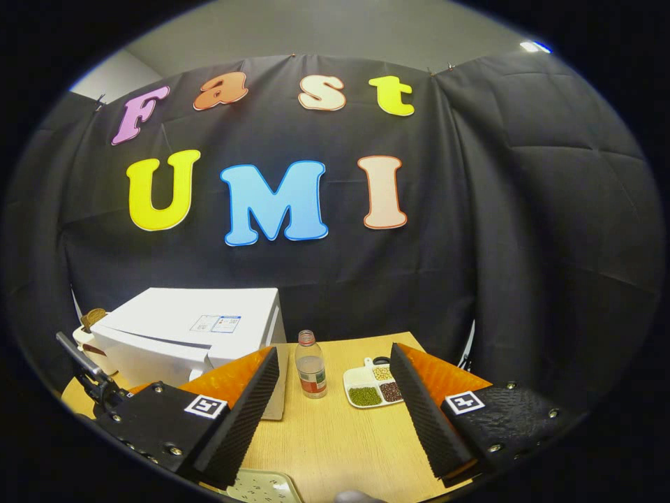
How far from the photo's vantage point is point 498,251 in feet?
1.966

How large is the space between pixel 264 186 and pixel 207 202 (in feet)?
0.655

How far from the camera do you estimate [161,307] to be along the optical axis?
37.7cm

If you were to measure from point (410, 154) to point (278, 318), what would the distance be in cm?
75.6

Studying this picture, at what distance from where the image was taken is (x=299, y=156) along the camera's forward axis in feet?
2.195

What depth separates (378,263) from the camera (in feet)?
2.457

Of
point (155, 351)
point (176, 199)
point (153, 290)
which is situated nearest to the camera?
point (155, 351)

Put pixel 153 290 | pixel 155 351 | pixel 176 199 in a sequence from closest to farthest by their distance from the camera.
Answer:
pixel 155 351
pixel 153 290
pixel 176 199

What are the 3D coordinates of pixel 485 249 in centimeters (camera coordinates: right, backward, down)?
(51.2, -63.8, -1.0)

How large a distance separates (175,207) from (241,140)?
0.339 m

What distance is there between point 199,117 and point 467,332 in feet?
4.687

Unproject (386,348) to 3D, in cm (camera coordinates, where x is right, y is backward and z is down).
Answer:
(15.4, -59.7, 32.6)

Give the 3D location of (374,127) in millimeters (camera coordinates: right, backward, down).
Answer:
(146, -699, -518)

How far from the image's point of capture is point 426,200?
747 millimetres

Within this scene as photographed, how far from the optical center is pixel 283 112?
24.96 inches

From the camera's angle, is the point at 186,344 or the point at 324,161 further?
the point at 324,161

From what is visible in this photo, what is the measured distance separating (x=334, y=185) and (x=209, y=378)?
0.696 metres

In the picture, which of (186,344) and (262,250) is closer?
(186,344)

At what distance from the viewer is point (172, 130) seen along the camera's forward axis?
546 mm

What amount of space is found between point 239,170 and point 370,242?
1.678ft

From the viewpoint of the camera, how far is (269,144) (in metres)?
0.644

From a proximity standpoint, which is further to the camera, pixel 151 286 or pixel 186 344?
pixel 151 286

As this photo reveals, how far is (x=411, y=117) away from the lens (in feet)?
2.335
